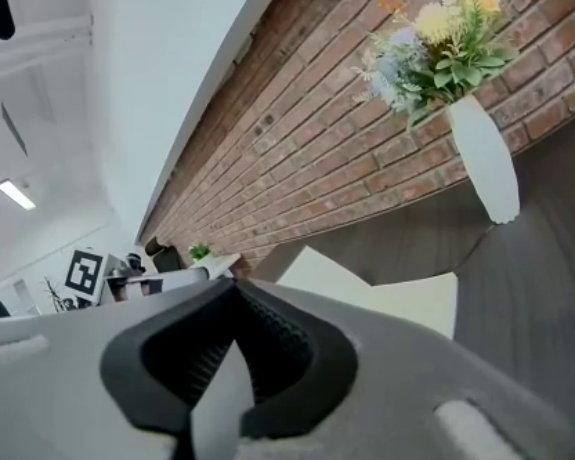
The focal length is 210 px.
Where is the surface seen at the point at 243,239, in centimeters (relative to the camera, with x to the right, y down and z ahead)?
(-23.9, 5.8, 116.0)

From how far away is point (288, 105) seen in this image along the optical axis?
0.573 m

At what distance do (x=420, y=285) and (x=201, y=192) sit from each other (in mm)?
1143

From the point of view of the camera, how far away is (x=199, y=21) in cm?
37.6

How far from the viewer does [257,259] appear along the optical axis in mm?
1174

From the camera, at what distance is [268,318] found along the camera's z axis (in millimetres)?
89

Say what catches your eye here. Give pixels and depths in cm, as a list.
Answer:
- notebook (373, 294): 37.7 cm

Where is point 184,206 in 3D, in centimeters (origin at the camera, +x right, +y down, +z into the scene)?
(-75.1, -15.4, 140.3)

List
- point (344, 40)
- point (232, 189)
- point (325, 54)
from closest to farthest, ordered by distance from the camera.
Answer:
point (344, 40) < point (325, 54) < point (232, 189)

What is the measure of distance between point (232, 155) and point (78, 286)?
76.3 centimetres

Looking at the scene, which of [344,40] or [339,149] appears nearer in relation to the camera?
[344,40]

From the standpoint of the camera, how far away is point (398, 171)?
53.4 cm

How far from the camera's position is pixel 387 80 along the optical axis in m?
0.251

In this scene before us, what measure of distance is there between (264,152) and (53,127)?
300.2 centimetres

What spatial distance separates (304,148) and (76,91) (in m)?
2.714

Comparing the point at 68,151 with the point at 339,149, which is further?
the point at 68,151

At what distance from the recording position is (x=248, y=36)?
472 millimetres

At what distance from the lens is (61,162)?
1958mm
